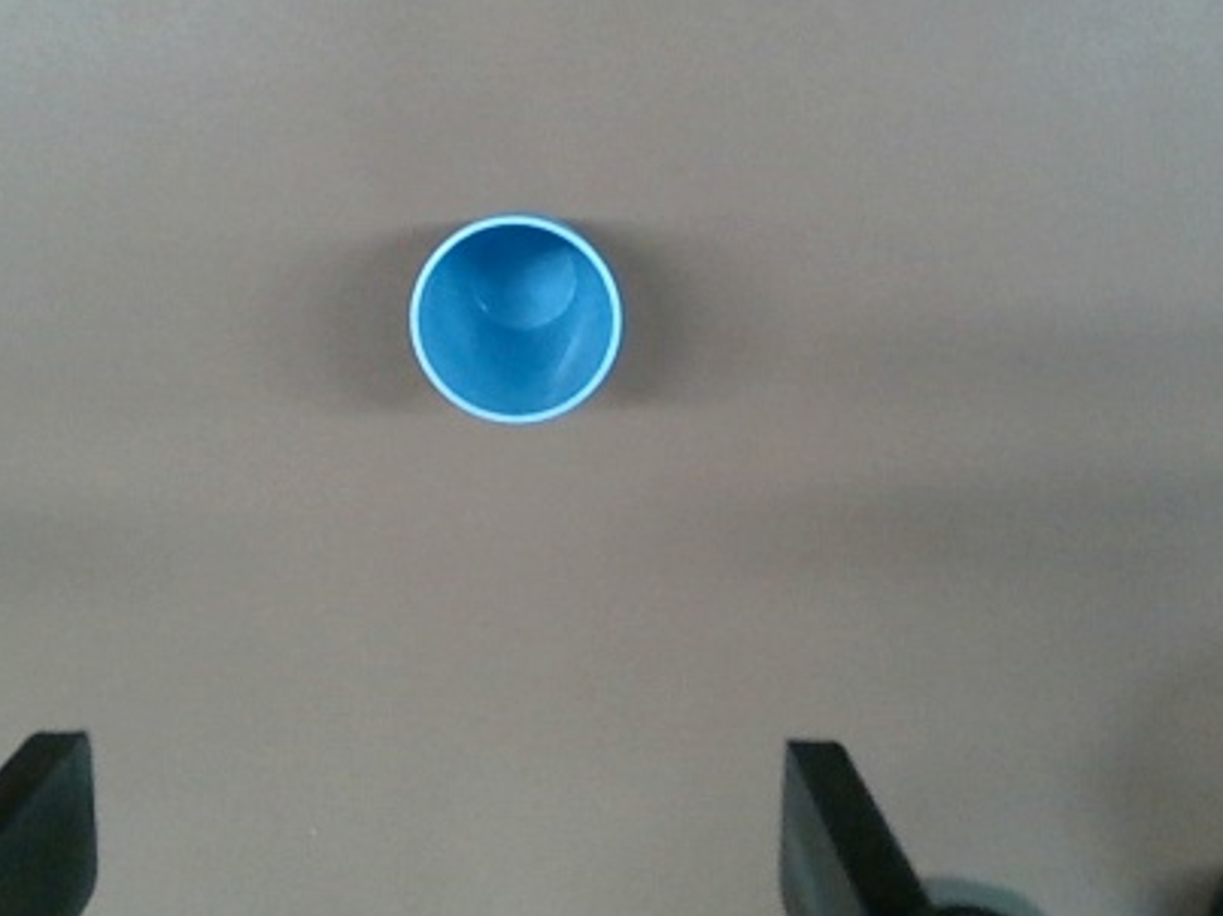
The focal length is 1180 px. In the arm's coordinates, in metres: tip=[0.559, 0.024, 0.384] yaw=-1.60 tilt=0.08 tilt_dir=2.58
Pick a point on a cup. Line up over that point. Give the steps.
Cup: at (514, 298)
Going straight down, the gripper lands at: (528, 319)
Error right in the picture: about -0.006 m
Error up in the picture: about 0.010 m
Picture right, in the arm's axes = (cos(yaw), sin(yaw)) = (cos(-1.60), sin(-1.60)) = (-0.029, -1.000)
Picture up, in the arm's axes = (-sin(yaw), cos(yaw)) = (1.000, -0.029)
Move = error right * picture right + error up * picture up = -0.006 * (-0.029, -1.000) + 0.010 * (1.000, -0.029) = (0.010, 0.006) m
Target = tip + move = (0.559, 0.024) + (0.010, 0.006) = (0.569, 0.030) m
Distance to move = sqrt(0.010^2 + 0.006^2) = 0.012 m
Lined up before moving (within 0.02 m)? 0.012 < 0.02, so yes
